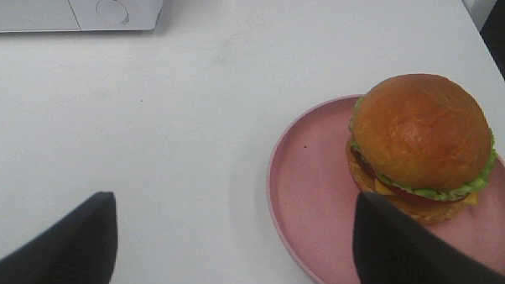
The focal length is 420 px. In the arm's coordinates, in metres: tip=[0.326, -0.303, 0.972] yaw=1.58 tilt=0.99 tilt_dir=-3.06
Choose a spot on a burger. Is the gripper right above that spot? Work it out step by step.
Burger: at (421, 144)
Spot straight below the gripper: below the image
Gap right in the image ≈ 0.124 m
Gap up in the image ≈ 0.116 m
Image right, in the arm's axes = (cos(yaw), sin(yaw)) = (cos(1.58), sin(1.58)) = (-0.009, 1.000)
Image up, in the arm's axes = (-sin(yaw), cos(yaw)) = (-1.000, -0.009)
Move = gap right × image right + gap up × image up = 0.124 × (-0.009, 1.000) + 0.116 × (-1.000, -0.009) = (-0.117, 0.123) m
Target = tip + move = (0.326, -0.303) + (-0.117, 0.123) = (0.209, -0.180) m
Length of the move = √((-0.117)² + 0.123²) = 0.170 m
Lined up (within 0.02 m)? 0.170 ≥ 0.02, so no
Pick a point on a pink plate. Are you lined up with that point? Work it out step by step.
Pink plate: at (312, 177)
Spot straight below the gripper: below the image
Gap right in the image ≈ 0.052 m
Gap up in the image ≈ 0.132 m
Image right, in the arm's axes = (cos(yaw), sin(yaw)) = (cos(1.58), sin(1.58)) = (-0.009, 1.000)
Image up, in the arm's axes = (-sin(yaw), cos(yaw)) = (-1.000, -0.009)
Move = gap right × image right + gap up × image up = 0.052 × (-0.009, 1.000) + 0.132 × (-1.000, -0.009) = (-0.132, 0.051) m
Target = tip + move = (0.326, -0.303) + (-0.132, 0.051) = (0.194, -0.252) m
Length of the move = √((-0.132)² + 0.051²) = 0.142 m
Lined up (within 0.02 m)? 0.142 ≥ 0.02, so no
